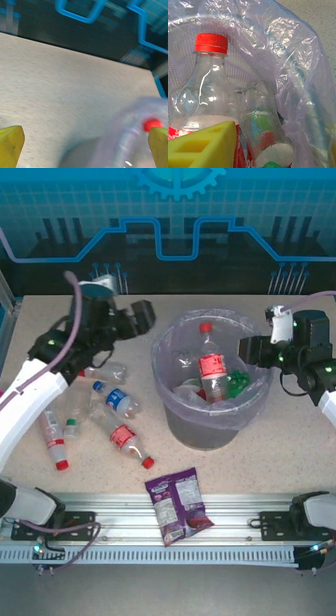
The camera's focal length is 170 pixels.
Q1. Does the ray from the fingers go within 0.79 inches of the bag at pixel column 303, row 66?
A1. no

Q2. Could you tell me how far to the left or right the red-capped bottle at pixel column 206, row 87 is from the fingers? Give it in inches. Roughly is fine.
A2. left by 3 inches

Q3. Moving forward 1 inch along where it's aimed, does the hand stay short of the red-capped bottle at pixel column 206, row 87?
A3. yes

